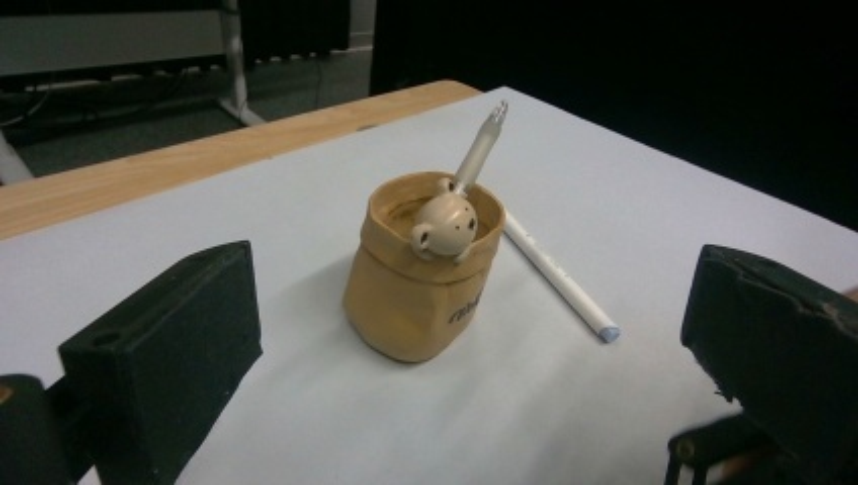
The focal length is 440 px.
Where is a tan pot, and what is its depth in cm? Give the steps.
Pixel: (411, 296)
Opposite edges: (358, 250), (485, 283)
Size in pixels = √((485 - 358)² + (283 - 250)²) = 131 px
Real size ≈ 6.9 cm
Depth = focal length · real size / size in pixels = 440 · 6.9 / 131 = 23.2 cm
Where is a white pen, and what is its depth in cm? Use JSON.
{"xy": [573, 294], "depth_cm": 29.6}
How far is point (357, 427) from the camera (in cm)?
20.9
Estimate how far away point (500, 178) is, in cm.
42.7
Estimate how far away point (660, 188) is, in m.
0.467
